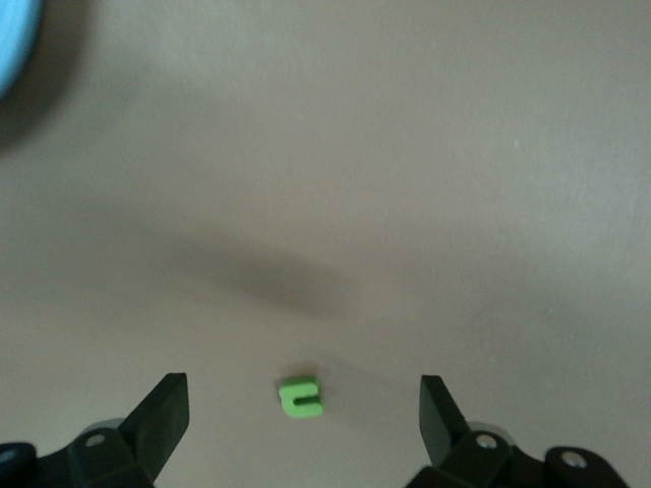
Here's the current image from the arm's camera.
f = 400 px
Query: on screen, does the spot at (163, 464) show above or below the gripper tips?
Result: In the frame, the spot at (163, 464) is below the gripper tips.
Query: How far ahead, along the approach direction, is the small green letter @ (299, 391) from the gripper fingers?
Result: About 0.070 m, forward only.
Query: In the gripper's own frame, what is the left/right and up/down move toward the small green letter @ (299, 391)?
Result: It's 0.007 m to the left and 0.031 m down in the gripper's frame.
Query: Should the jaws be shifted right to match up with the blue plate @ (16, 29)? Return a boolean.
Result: false
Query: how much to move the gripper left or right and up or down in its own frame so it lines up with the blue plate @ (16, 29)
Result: The in-plane displacement from the gripper axis to the blue plate @ (16, 29) amounts to 0.125 m to the left and 0.156 m up.
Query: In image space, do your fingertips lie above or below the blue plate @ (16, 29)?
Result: The fingertips appear below the blue plate @ (16, 29) in the camera image.
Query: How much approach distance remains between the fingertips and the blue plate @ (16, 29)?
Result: 0.020 m from the fingertips.
